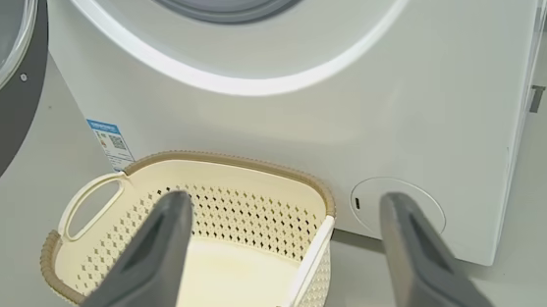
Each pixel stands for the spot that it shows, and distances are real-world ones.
Tell me how far it is between point 541,176 and point 483,273. Reply in plain English.
Answer: Close to 20.7 centimeters.
Determine whether point 360,14 is positioned farther from the camera than point 542,278. True or false?
Answer: false
Kindly provide the distance between point 414,126 and point 360,14. Reply in plain English.
Answer: approx 11.8 centimeters
What depth does the camera see point 208,174 at? Reply in plain English.
Answer: It's roughly 61.0 centimeters from the lens.
Which sits closer to the camera, point 541,176 or point 483,273, in this frame? Reply in plain English.
Answer: Point 483,273 is closer to the camera.
Where along the depth axis is point 490,218, counting from the camera? Reply in plain English.
Answer: Around 50.4 centimeters.
